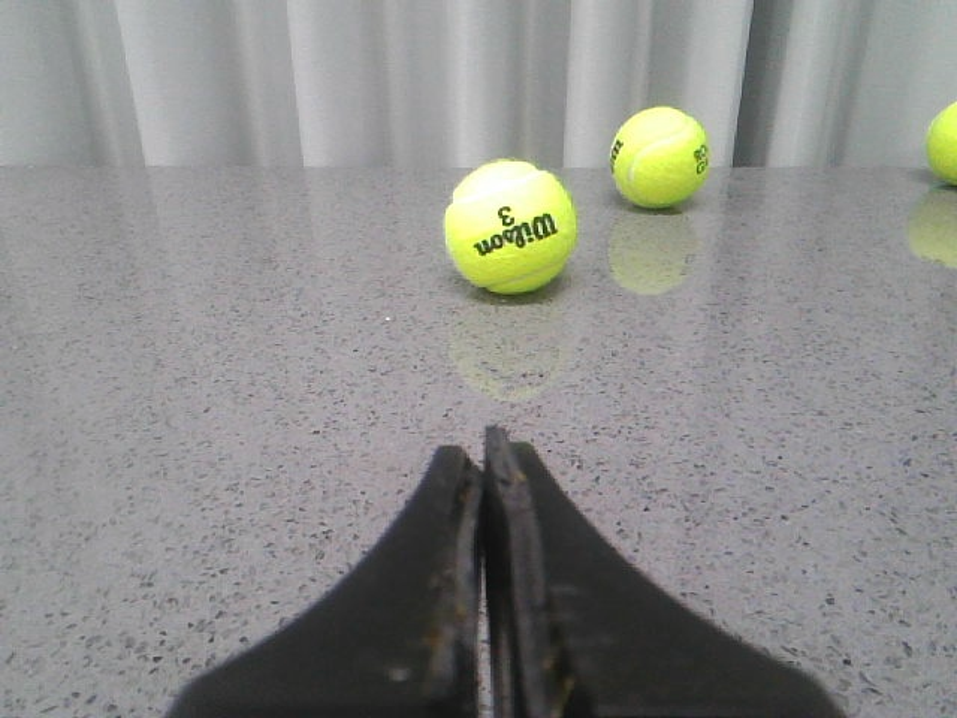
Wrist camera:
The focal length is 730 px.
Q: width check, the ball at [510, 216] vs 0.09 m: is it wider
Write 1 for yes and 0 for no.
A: 0
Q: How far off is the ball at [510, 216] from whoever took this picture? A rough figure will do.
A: In camera coordinates, the ball at [510, 216] has a depth of 35 cm.
